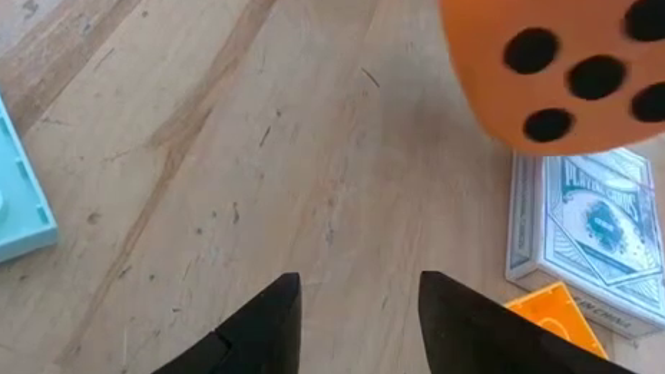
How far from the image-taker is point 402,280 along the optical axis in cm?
16.9

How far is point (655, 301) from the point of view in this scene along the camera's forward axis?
7.30 inches

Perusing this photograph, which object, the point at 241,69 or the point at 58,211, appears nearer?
the point at 58,211

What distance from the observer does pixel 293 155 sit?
18.0 cm

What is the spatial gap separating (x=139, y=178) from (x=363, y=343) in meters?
0.092

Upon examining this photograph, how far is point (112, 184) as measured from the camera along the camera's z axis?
0.481 ft

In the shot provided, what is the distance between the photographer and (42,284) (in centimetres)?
12.4

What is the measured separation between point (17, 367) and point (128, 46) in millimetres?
120

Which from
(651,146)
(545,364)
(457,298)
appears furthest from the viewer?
(651,146)

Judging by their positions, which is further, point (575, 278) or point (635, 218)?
point (635, 218)

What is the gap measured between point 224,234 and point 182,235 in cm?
1.3

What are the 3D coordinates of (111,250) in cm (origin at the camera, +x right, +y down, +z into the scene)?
(-6.7, 1.9, 13.6)

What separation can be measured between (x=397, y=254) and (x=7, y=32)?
0.161 meters

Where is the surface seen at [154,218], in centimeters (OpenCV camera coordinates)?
(-5.7, 1.0, 14.6)

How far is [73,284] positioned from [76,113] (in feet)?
0.200

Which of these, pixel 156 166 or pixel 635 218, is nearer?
pixel 156 166

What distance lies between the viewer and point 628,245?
19.6 centimetres

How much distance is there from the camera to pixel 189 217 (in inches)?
5.94

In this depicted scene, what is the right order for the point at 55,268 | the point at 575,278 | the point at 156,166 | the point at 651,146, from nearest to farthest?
the point at 55,268 → the point at 156,166 → the point at 575,278 → the point at 651,146

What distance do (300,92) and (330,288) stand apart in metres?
0.087

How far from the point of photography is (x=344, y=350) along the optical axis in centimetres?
14.7

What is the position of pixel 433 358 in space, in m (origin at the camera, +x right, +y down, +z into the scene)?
(0.020, 0.035, 0.093)

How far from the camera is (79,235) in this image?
0.440ft
